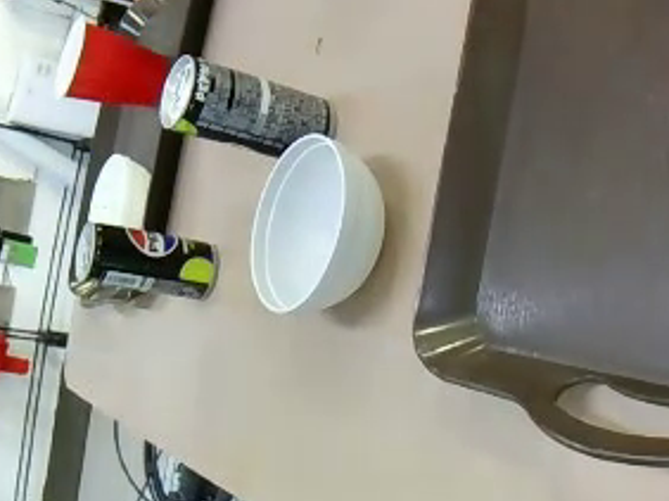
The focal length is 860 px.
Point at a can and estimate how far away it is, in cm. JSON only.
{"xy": [217, 103], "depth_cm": 54.4}
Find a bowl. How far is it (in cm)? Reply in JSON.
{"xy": [307, 205], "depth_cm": 57.2}
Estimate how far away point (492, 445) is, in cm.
42.5
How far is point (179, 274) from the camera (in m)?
0.72
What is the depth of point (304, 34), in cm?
66.2
